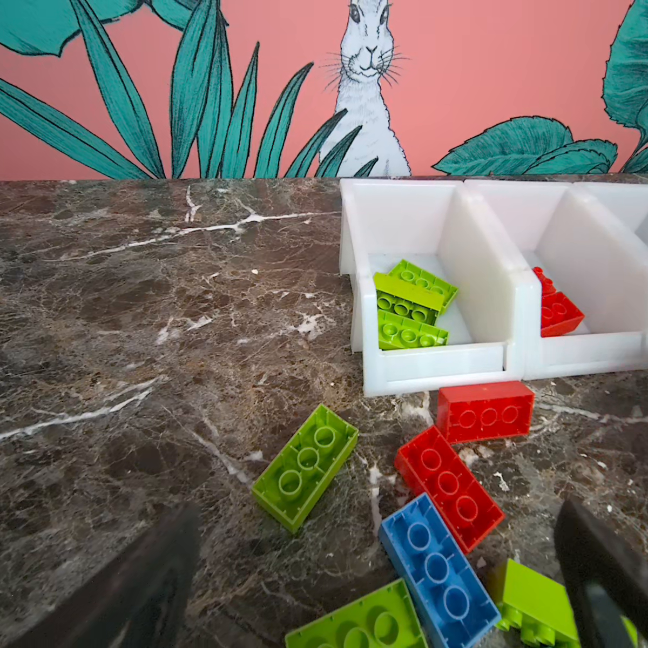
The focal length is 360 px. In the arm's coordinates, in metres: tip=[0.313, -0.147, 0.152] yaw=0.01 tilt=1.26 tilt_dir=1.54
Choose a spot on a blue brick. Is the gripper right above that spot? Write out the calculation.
Blue brick: at (457, 611)
Where the gripper would land: (338, 615)
Gap right in the picture ≈ 0.059 m
Gap up in the picture ≈ 0.000 m
Picture right, in the arm's axes = (cos(yaw), sin(yaw)) = (cos(0.01), sin(0.01)) = (1.000, 0.010)
Picture up, in the arm's axes = (-sin(yaw), cos(yaw)) = (-0.010, 1.000)
Move = gap right * picture right + gap up * picture up = 0.059 * (1.000, 0.010) + 0.000 * (-0.010, 1.000) = (0.059, 0.001) m
Target = tip + move = (0.313, -0.147) + (0.059, 0.001) = (0.372, -0.146) m
Distance to move = sqrt(0.059^2 + 0.001^2) = 0.059 m
Lined up (within 0.02 m)? 0.059 >= 0.02, so no
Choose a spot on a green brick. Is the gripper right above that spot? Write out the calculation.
Green brick: at (291, 484)
Where the gripper would land: (338, 615)
Gap right in the picture ≈ -0.031 m
Gap up in the picture ≈ 0.057 m
Picture right, in the arm's axes = (cos(yaw), sin(yaw)) = (cos(0.01), sin(0.01)) = (1.000, 0.010)
Picture up, in the arm's axes = (-sin(yaw), cos(yaw)) = (-0.010, 1.000)
Move = gap right * picture right + gap up * picture up = -0.031 * (1.000, 0.010) + 0.057 * (-0.010, 1.000) = (-0.032, 0.057) m
Target = tip + move = (0.313, -0.147) + (-0.032, 0.057) = (0.281, -0.090) m
Distance to move = sqrt((-0.032)^2 + 0.057^2) = 0.065 m
Lined up (within 0.02 m)? 0.065 >= 0.02, so no
